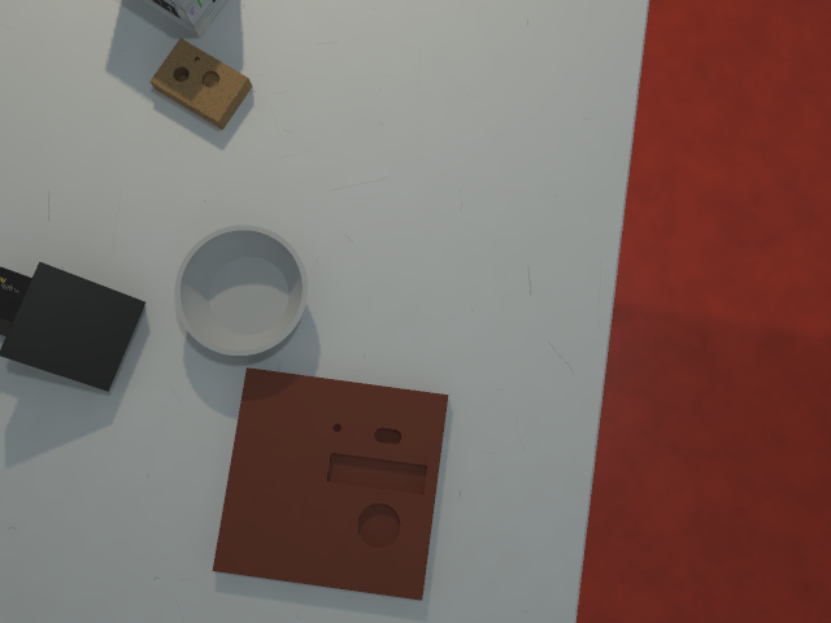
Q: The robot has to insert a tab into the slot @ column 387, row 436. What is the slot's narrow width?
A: 1 cm
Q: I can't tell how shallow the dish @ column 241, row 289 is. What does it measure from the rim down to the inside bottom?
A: 3 cm
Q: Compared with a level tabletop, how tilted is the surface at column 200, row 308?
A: 57°
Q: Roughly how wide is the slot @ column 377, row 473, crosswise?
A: 2 cm
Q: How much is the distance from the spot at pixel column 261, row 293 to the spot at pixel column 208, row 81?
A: 18 cm
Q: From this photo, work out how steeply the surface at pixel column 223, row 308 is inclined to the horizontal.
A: 0°
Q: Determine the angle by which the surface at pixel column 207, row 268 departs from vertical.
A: 33°
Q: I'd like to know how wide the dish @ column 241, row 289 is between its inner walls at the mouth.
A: 9 cm
